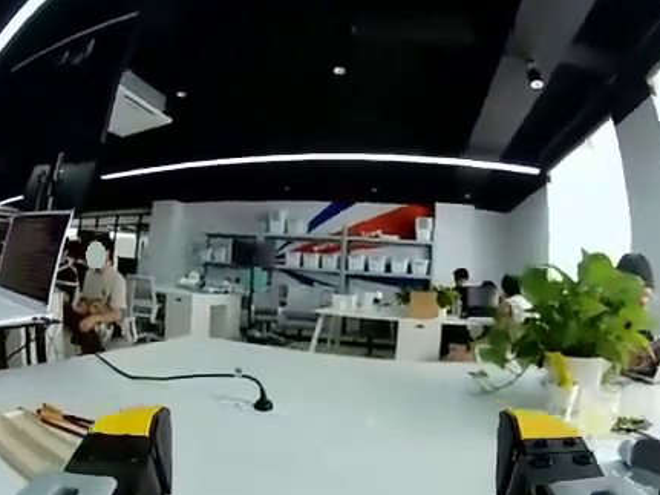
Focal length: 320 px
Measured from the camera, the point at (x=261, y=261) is 403 cm away.
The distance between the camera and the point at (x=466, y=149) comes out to 360 cm.
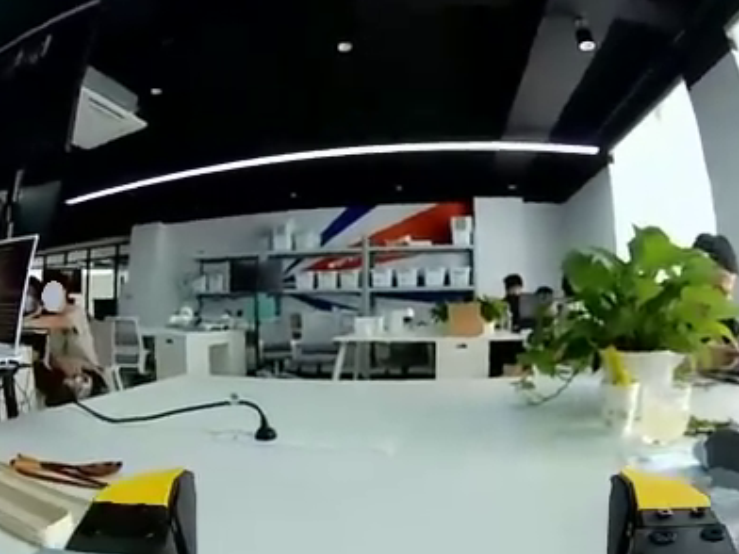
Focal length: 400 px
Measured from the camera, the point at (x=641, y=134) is 295 cm away.
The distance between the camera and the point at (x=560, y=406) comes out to 72 cm.
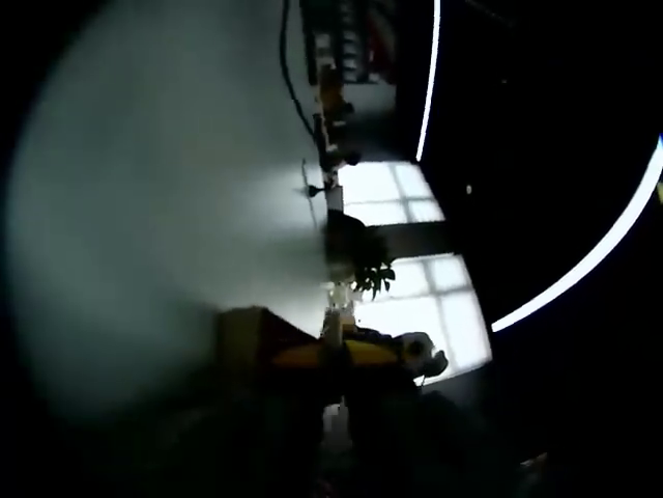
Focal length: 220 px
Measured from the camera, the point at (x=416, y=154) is 419 cm away.
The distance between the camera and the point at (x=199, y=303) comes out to 12 cm.
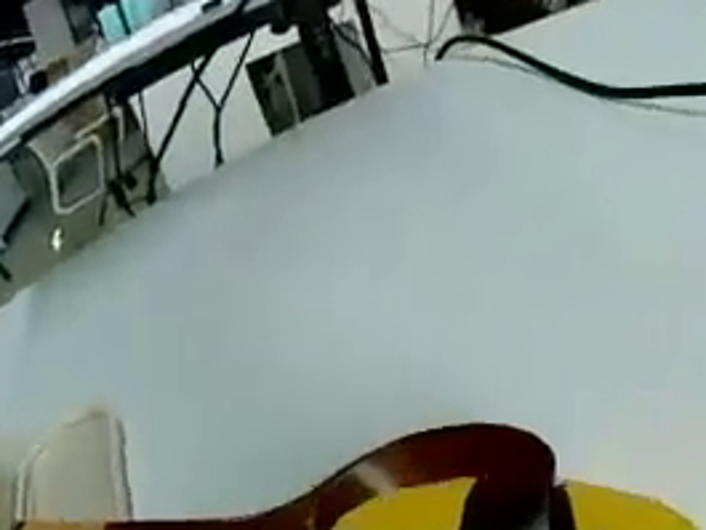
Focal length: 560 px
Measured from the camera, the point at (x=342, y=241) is 26 cm away.
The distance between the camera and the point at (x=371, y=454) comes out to 14 cm.
